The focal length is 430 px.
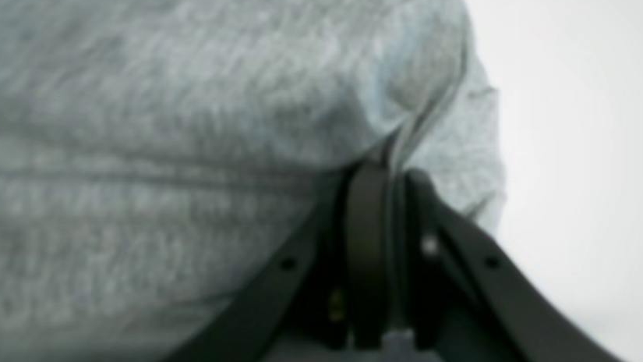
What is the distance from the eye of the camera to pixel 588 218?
0.151 metres

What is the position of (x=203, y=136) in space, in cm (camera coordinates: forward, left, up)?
(11.9, 3.0, 1.1)

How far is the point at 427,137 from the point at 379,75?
0.070ft

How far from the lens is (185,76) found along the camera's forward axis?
0.382 ft

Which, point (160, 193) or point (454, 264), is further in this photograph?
point (160, 193)

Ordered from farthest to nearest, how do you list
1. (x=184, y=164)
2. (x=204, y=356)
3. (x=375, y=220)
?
(x=184, y=164) → (x=375, y=220) → (x=204, y=356)

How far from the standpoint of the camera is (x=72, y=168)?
0.405 feet

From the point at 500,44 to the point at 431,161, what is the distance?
0.162ft

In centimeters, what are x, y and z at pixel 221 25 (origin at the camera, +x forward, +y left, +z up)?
(11.6, 2.4, 3.8)

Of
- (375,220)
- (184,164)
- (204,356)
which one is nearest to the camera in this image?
(204,356)

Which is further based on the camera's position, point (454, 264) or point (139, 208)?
point (139, 208)

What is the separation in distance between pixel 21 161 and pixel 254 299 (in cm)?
8.3

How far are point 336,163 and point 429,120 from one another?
0.029 m

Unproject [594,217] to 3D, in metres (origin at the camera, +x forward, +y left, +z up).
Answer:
(0.150, -0.106, -0.014)

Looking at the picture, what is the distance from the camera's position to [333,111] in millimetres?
115

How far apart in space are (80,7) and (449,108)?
94 millimetres

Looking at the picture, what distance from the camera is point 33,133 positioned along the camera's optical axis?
0.121 meters

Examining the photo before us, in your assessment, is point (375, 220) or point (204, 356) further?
point (375, 220)

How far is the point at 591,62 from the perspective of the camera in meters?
0.137

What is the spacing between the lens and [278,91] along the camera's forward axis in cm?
11.6

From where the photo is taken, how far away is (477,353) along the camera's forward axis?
0.073 m

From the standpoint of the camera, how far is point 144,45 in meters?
0.116

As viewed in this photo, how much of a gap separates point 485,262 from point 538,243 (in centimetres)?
9.0
